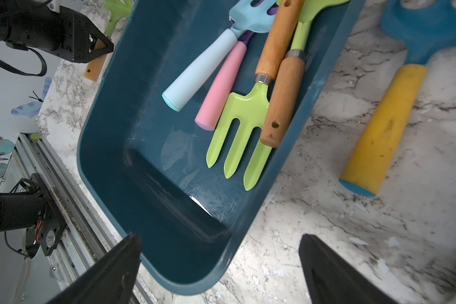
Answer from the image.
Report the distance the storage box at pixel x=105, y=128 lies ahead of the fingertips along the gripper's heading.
17.3 cm
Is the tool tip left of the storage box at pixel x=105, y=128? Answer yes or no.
no
